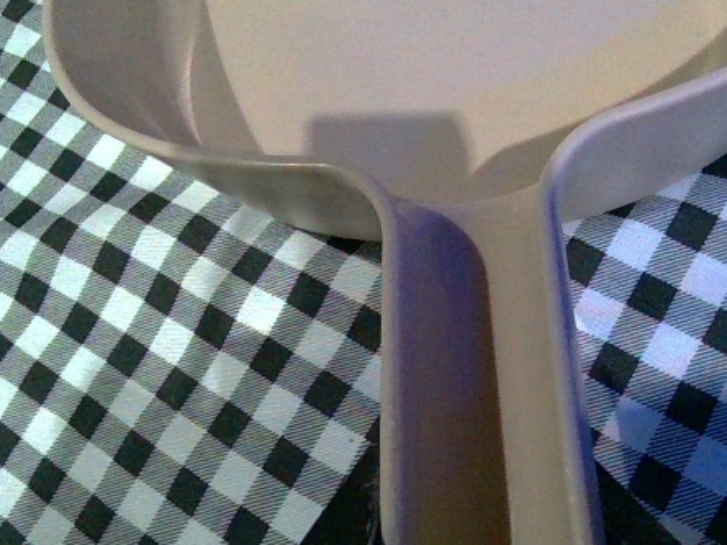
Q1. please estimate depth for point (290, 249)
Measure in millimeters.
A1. 190 mm

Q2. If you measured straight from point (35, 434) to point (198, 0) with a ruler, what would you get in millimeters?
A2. 139 mm

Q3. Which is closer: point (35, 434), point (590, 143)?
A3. point (590, 143)

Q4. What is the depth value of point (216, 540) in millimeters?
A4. 168 mm

